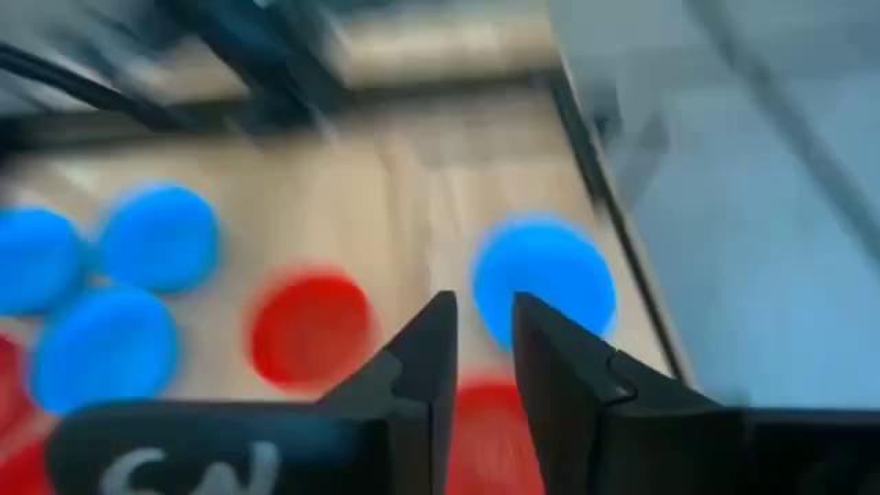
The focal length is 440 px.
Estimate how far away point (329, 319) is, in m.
0.510
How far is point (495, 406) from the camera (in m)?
0.422
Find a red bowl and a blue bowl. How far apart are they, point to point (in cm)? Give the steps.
Red bowl: pixel (312, 329), depth: about 50.4 cm
Blue bowl: pixel (539, 259), depth: about 49.2 cm
Difference in the image plane: about 26.8 cm
Depth difference = 50.4 - 49.2 = 1.2 cm
Total distance = sqrt(difference in the image plane^2 + depth difference^2) = sqrt(26.8^2 + 1.2^2) = 26.8 cm
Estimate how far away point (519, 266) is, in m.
0.490
